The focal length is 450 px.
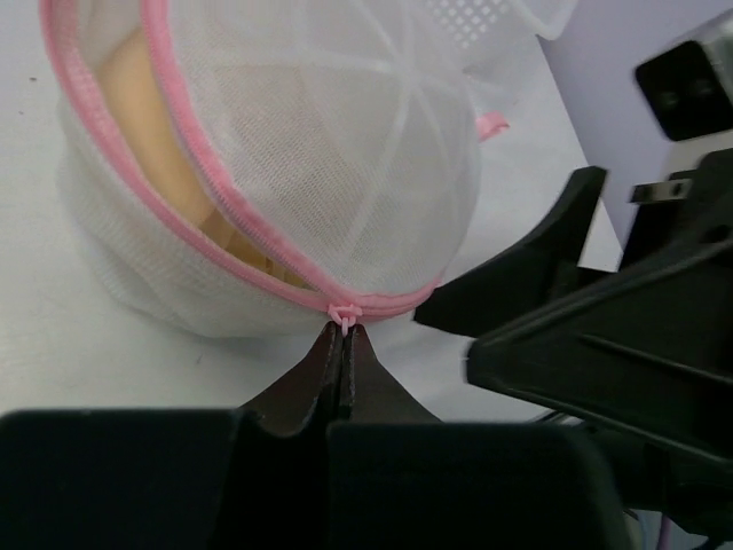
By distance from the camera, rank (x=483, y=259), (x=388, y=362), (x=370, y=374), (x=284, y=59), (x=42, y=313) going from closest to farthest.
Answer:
(x=370, y=374)
(x=284, y=59)
(x=42, y=313)
(x=388, y=362)
(x=483, y=259)

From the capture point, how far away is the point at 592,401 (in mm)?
132

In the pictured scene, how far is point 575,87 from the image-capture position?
64.8cm

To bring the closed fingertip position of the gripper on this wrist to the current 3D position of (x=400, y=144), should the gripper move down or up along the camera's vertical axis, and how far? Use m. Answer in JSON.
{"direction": "up", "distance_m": 0.059}

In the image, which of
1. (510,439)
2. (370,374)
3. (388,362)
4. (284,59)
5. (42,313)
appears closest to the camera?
(510,439)

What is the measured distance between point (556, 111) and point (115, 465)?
675 millimetres

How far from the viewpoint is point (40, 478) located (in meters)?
0.031

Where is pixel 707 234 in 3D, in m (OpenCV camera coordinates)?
(0.099, -0.013, 0.128)

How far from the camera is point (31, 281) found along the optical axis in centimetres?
21.5

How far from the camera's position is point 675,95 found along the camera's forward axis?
198 mm

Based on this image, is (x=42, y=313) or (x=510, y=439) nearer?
(x=510, y=439)

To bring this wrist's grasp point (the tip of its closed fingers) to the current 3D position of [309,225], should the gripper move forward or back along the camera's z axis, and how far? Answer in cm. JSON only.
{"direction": "back", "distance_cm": 2.6}

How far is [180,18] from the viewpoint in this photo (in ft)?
0.361

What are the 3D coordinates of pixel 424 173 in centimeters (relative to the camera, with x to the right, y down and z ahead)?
(2.0, -3.4, 14.7)

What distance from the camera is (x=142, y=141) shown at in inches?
4.84

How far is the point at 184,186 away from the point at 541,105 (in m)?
0.569

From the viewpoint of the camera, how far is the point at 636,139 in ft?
1.942

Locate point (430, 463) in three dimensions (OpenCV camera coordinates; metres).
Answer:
(0.005, 0.013, 0.031)

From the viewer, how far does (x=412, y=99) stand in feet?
0.459

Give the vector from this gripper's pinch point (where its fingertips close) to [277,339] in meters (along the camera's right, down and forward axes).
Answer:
(-0.048, 0.020, 0.128)

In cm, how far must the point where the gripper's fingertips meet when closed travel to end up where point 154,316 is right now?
14.0

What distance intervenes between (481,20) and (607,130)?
309mm

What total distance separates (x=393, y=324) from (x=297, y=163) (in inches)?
8.85

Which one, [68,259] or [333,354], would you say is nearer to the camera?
[333,354]

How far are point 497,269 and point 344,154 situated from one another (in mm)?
124

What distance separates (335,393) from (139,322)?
0.610ft
